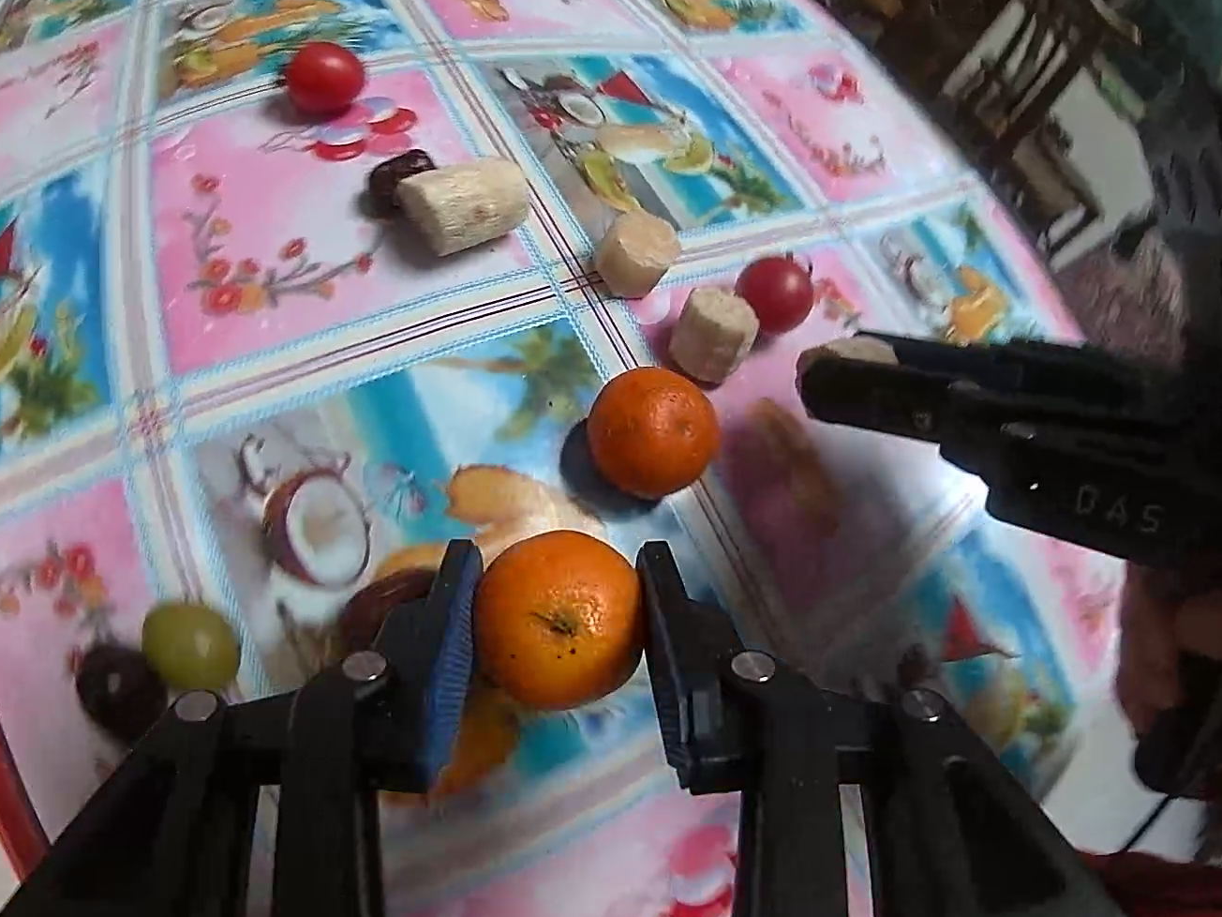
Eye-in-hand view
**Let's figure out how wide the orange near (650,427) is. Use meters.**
Roughly 0.035 meters.

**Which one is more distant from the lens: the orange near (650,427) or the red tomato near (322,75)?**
The red tomato.

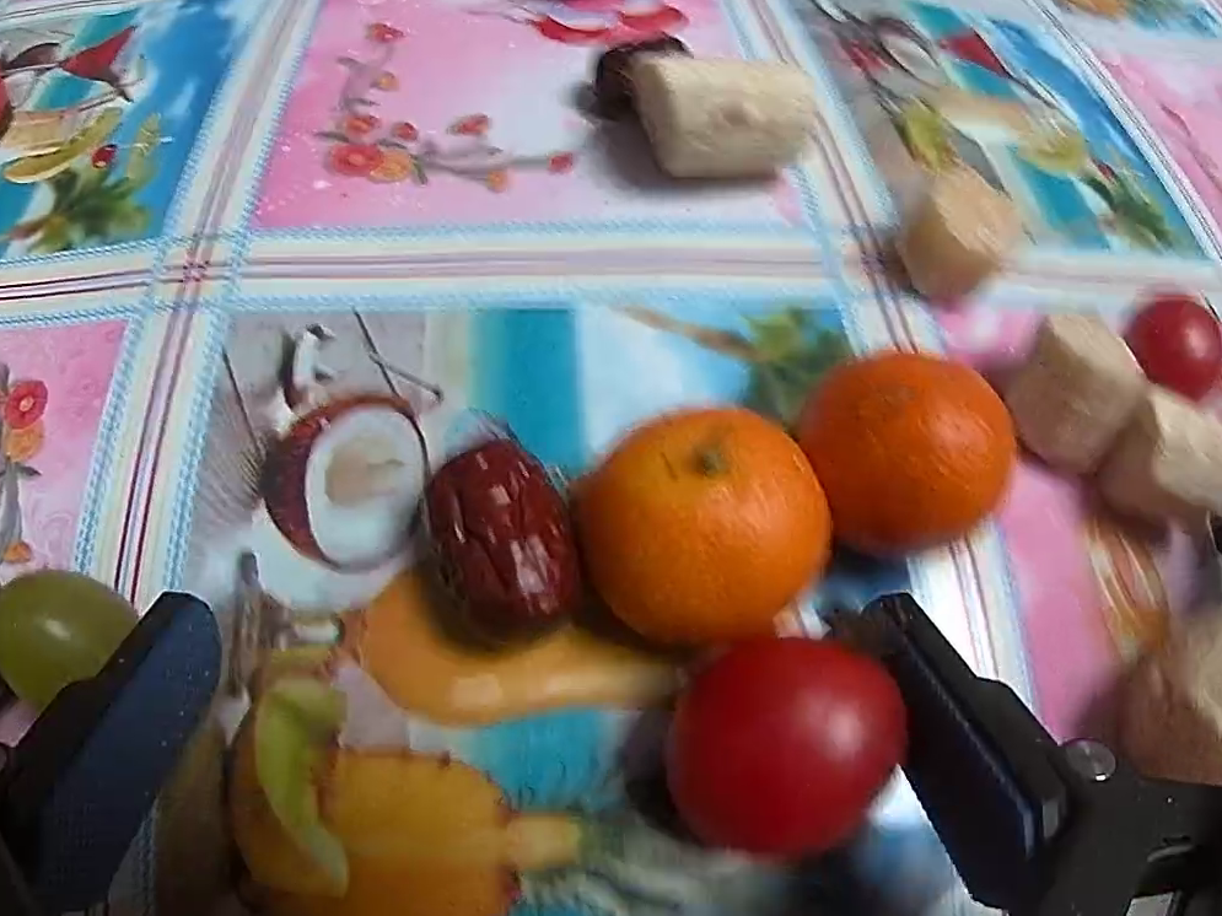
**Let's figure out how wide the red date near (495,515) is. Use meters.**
Roughly 0.020 meters.

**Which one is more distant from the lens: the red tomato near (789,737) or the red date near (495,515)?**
The red date.

